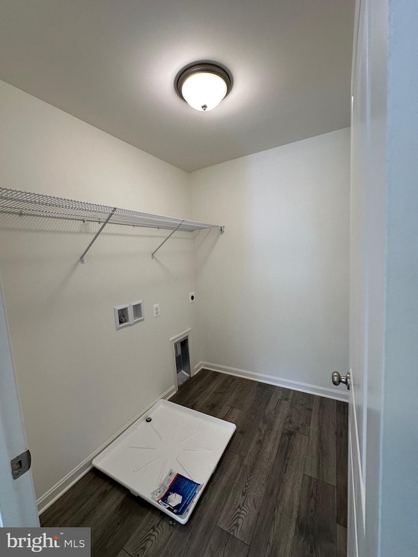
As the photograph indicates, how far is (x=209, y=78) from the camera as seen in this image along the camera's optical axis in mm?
1202

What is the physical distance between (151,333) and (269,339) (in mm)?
1309

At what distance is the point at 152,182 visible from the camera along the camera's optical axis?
6.99 feet

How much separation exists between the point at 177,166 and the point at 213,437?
2.74 m

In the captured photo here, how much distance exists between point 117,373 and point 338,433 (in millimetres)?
1903

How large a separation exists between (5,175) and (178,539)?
2.22 meters

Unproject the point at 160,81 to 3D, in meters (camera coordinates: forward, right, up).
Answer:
(1.25, -0.29, 1.17)

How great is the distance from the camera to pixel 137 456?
158cm

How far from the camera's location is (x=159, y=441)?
170 centimetres

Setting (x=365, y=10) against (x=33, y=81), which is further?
(x=33, y=81)

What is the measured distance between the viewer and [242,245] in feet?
8.04

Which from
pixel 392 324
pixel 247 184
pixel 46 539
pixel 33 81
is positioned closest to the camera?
pixel 392 324

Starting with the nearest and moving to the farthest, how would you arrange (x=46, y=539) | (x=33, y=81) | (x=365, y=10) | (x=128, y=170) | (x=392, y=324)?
(x=392, y=324)
(x=365, y=10)
(x=46, y=539)
(x=33, y=81)
(x=128, y=170)

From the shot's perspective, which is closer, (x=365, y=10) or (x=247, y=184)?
(x=365, y=10)

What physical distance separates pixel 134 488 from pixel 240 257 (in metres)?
2.12

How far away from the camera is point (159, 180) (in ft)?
7.29

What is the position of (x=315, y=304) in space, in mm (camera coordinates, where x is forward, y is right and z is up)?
(2150, 1083, -267)

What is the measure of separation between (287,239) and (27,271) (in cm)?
216

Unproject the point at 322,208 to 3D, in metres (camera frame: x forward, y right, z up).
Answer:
(2.03, 1.09, 0.67)

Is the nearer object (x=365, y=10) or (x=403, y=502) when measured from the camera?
(x=403, y=502)

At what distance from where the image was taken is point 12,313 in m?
1.20

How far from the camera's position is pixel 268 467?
1493 millimetres

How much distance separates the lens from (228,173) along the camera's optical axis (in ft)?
7.94
